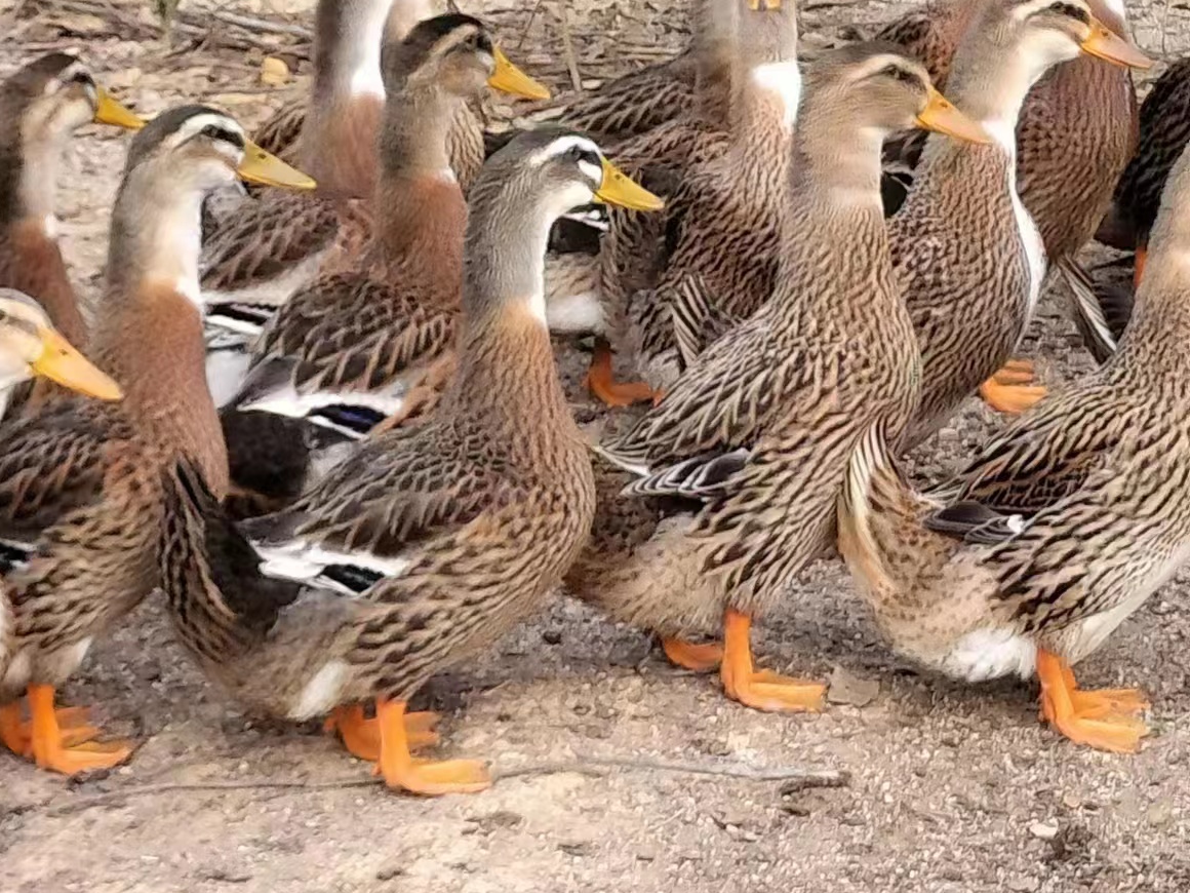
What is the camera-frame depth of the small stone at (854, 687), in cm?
441.8
